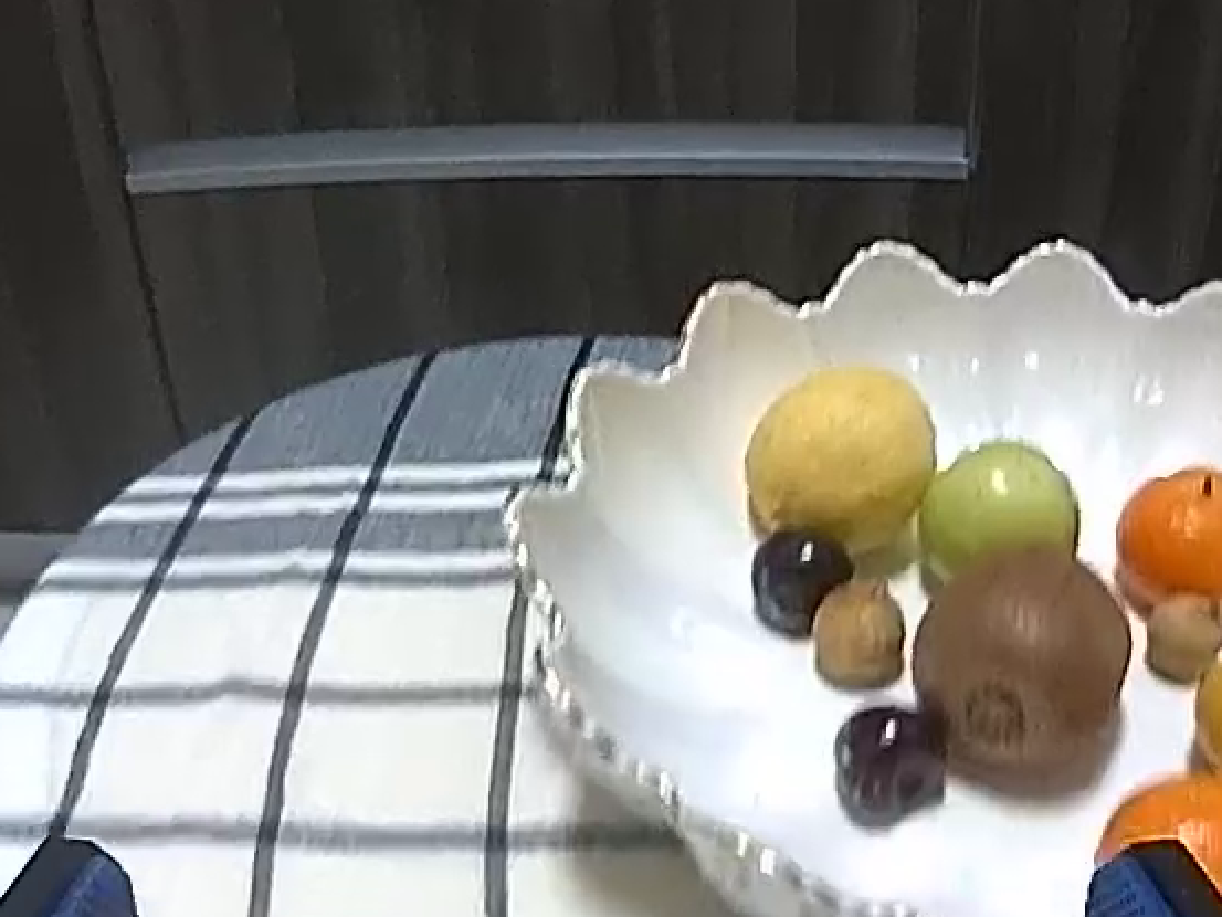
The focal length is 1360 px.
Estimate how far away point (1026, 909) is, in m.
0.31
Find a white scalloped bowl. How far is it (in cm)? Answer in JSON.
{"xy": [706, 719], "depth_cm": 35.9}
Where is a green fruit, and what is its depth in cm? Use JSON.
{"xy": [999, 498], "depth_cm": 37.2}
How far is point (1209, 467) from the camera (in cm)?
38.3
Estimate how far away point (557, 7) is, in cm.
82.8
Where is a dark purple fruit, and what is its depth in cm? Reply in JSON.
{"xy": [792, 568], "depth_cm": 38.1}
